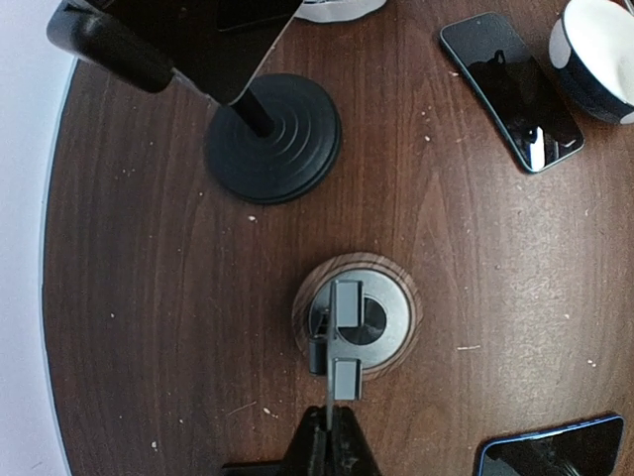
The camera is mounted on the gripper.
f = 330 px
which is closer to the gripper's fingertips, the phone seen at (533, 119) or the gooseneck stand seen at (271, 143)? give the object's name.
The gooseneck stand
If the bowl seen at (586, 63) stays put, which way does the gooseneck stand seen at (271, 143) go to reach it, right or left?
Right
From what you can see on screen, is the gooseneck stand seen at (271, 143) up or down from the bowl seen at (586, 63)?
Down
